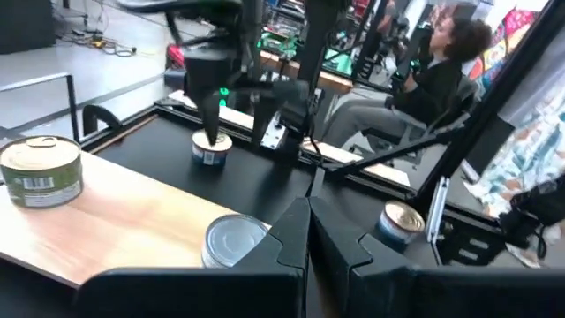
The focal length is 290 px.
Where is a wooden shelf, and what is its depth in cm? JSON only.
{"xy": [132, 220], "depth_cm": 40.7}
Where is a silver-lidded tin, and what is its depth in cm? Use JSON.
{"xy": [235, 242], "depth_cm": 34.6}
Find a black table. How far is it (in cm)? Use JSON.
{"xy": [264, 180], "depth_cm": 65.4}
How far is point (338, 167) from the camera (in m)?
0.743
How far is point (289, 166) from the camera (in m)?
0.731
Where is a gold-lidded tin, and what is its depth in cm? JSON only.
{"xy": [40, 170], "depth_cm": 34.9}
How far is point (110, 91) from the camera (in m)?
2.643
